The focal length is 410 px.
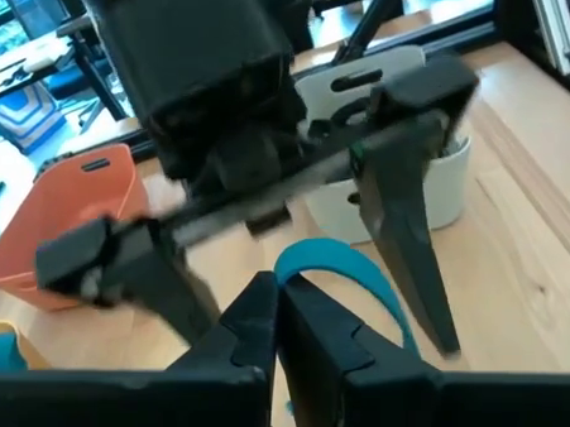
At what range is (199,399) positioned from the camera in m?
0.03

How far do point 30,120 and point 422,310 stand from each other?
3788mm

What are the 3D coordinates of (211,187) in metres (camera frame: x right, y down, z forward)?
(-0.029, -0.010, 0.161)

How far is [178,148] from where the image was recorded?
150 mm

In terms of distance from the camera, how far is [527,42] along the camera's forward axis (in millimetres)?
515

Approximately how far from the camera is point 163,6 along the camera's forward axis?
0.11m

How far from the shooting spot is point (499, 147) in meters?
0.41

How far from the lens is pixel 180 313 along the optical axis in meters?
0.15

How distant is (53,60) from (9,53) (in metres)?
0.68

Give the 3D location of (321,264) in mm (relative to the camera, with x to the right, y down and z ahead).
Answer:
(9, 13, 102)

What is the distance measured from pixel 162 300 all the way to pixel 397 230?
0.288ft

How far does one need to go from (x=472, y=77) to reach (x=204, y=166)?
0.10 metres

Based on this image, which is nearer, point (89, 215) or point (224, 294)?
point (224, 294)

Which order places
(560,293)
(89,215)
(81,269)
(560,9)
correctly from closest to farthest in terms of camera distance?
(81,269), (560,293), (560,9), (89,215)

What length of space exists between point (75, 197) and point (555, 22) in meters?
0.61

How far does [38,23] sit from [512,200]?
11.319 feet

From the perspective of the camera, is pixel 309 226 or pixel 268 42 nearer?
pixel 268 42

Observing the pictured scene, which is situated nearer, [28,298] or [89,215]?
[28,298]

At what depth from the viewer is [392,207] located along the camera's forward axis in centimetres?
15.2

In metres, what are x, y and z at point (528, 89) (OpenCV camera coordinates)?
(0.258, -0.133, 0.463)

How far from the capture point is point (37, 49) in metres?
1.92

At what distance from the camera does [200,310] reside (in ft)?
0.48

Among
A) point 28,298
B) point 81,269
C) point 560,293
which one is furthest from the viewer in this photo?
point 28,298
